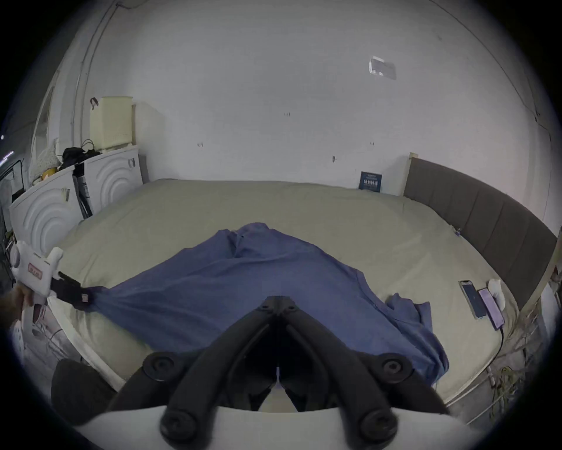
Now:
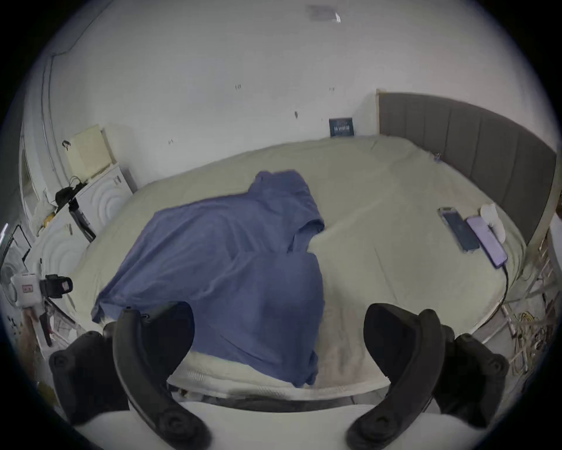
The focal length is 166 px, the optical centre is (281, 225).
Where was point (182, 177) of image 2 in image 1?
[203, 186]
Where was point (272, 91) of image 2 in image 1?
[317, 129]
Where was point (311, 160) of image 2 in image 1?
[350, 212]
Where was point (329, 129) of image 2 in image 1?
[359, 181]
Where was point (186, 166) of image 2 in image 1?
[208, 175]
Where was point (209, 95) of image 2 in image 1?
[255, 111]
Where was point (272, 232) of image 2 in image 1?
[333, 289]
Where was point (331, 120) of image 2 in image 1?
[363, 173]
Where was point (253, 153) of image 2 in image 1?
[284, 186]
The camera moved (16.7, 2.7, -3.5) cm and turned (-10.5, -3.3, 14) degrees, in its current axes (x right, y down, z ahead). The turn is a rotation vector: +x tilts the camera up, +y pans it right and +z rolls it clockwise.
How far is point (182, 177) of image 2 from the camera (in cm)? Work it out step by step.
Match in image 1: (203, 186)
Lens distortion: too large to triangulate
Estimated depth ≈ 95.2 cm
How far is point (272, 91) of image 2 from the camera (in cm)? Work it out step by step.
Match in image 1: (317, 129)
Lens distortion: too large to triangulate
Estimated depth ≈ 84.8 cm
